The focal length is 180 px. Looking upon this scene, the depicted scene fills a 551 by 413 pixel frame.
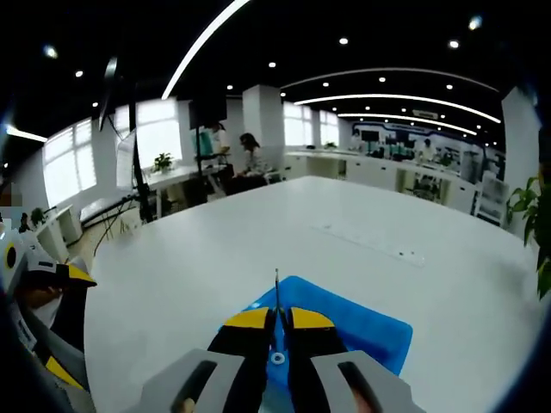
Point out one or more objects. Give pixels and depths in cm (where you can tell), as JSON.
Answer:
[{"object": "blue container", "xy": [362, 330], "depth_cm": 16.5}, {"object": "tweezers", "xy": [277, 288]}]

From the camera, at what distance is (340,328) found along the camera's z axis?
184 millimetres

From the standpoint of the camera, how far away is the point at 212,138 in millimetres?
1566

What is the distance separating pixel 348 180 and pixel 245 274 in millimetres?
2601

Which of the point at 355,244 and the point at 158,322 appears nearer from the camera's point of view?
the point at 158,322

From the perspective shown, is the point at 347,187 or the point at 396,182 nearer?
the point at 347,187

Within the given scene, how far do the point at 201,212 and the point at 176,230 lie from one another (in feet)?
0.436

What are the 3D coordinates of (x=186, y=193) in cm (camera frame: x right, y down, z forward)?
(-130.7, -39.7, 236.4)

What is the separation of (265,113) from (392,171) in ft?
9.900

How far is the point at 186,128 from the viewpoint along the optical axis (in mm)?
3666

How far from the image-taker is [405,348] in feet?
0.348

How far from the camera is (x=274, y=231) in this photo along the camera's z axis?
44.8 cm

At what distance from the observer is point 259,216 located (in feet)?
1.765

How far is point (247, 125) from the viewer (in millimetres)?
3918

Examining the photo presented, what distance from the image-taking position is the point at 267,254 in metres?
0.360

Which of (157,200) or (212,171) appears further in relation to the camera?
(212,171)

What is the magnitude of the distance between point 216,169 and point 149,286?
6.553 feet

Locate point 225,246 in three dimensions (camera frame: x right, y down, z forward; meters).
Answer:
(-0.116, 0.057, 0.390)
